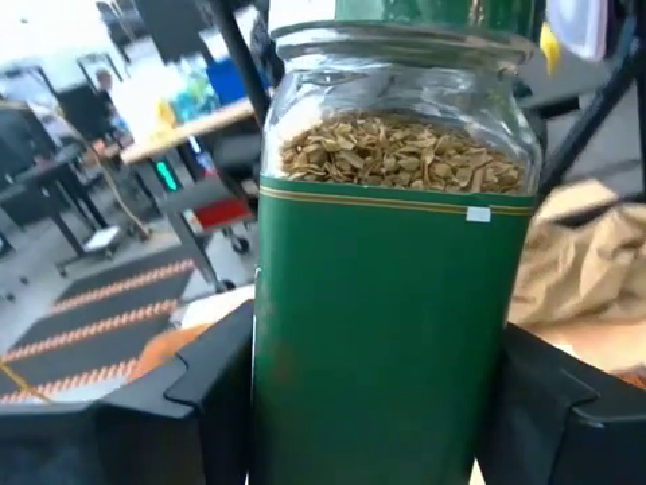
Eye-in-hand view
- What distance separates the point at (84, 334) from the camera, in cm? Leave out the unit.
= 291.5
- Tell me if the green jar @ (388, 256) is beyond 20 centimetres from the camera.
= no
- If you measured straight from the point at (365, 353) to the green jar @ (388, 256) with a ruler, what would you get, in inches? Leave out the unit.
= 0.6
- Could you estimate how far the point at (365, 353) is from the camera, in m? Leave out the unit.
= 0.068
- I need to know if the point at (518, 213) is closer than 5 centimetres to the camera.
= no
